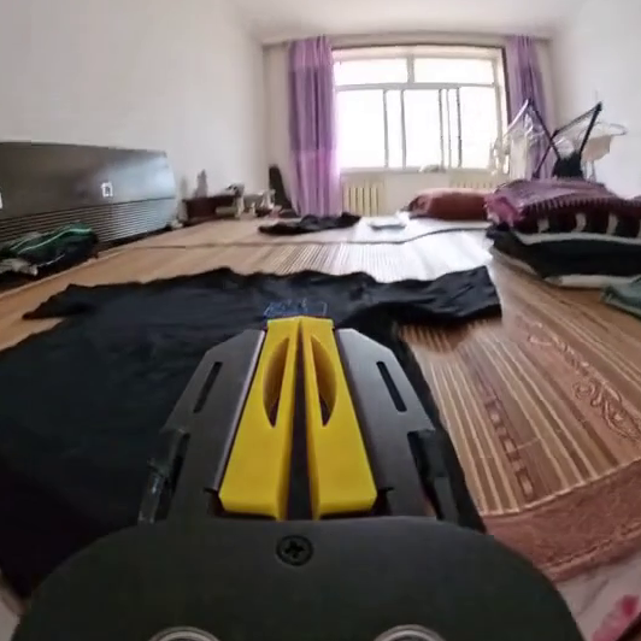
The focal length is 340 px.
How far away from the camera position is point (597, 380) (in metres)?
0.42

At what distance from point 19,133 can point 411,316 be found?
2.49 m

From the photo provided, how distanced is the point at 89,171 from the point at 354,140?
13.387 feet

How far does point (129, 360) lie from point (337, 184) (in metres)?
4.90

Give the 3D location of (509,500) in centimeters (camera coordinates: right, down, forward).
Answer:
(19.8, 19.3, 30.3)

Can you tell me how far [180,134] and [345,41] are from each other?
3.36m

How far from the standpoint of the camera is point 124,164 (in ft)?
7.75

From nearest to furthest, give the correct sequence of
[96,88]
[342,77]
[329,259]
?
[329,259] < [96,88] < [342,77]

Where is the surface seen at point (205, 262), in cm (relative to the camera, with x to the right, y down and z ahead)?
(-48.7, -24.2, 136.5)

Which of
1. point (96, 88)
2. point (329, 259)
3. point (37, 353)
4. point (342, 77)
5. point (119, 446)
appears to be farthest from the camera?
point (342, 77)

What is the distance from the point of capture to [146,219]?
8.726 ft

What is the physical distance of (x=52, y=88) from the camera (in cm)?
152.4

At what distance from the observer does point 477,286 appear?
2.799ft

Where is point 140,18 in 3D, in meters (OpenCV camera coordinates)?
(-1.678, -2.774, 2.062)

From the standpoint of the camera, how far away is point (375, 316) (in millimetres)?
752

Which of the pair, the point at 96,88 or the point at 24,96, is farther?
the point at 96,88

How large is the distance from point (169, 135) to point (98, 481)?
11.480 ft

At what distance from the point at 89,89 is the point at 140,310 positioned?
2355 mm

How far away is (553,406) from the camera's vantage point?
403mm

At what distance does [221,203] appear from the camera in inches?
130.11

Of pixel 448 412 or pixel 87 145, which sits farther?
pixel 87 145

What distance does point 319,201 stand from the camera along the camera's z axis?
5.08 m

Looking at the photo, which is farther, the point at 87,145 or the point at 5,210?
the point at 87,145
